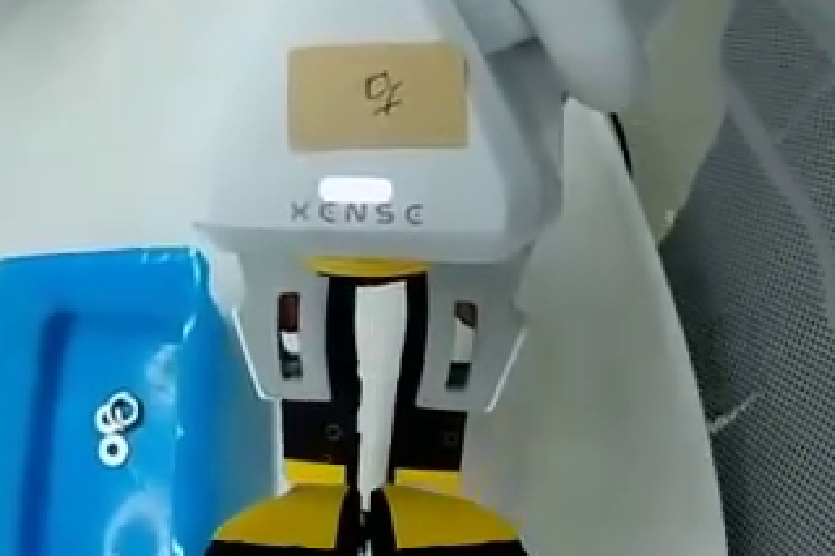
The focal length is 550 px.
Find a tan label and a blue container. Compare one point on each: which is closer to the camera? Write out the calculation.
Tan label: at (364, 92), depth ≈ 7.6 cm
Blue container: at (84, 507), depth ≈ 22.0 cm
Comparison: 7.6 < 22.0
Answer: tan label
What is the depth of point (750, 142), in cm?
27.7
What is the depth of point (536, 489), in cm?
22.4
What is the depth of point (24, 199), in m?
0.327
